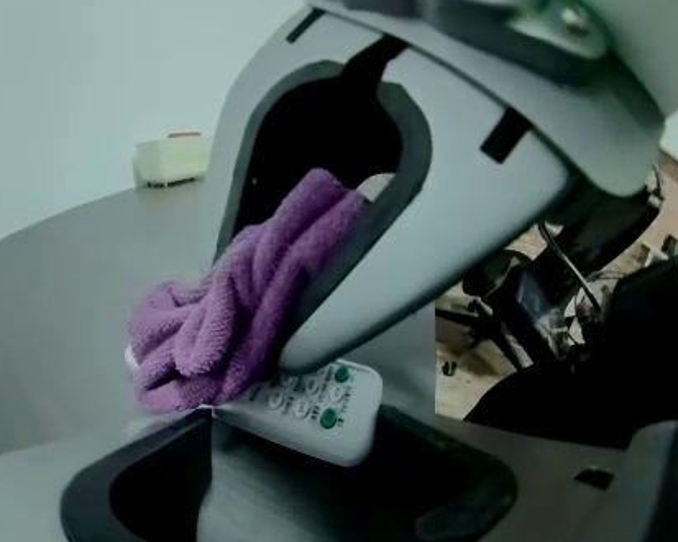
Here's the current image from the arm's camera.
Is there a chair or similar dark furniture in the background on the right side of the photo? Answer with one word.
Yes

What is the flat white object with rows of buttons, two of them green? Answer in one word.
Remote

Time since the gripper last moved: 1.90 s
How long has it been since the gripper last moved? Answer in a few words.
1.90 s

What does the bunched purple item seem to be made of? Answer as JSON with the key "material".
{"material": "fabric"}

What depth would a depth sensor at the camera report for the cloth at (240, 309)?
about 7.8 cm

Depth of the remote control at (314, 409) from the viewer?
about 6.5 cm

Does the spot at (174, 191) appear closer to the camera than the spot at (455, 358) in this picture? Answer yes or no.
yes

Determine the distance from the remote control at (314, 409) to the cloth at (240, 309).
about 4.0 cm

